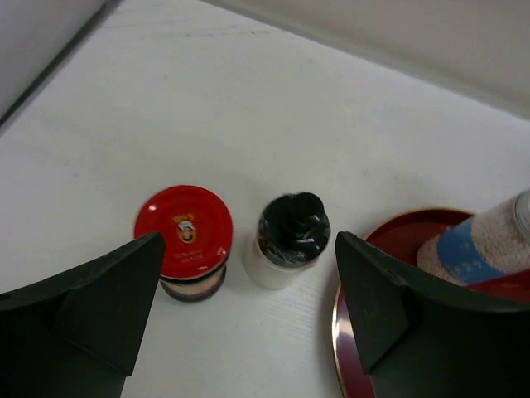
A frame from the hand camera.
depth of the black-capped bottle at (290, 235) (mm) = 242
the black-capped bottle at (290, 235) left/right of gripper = right
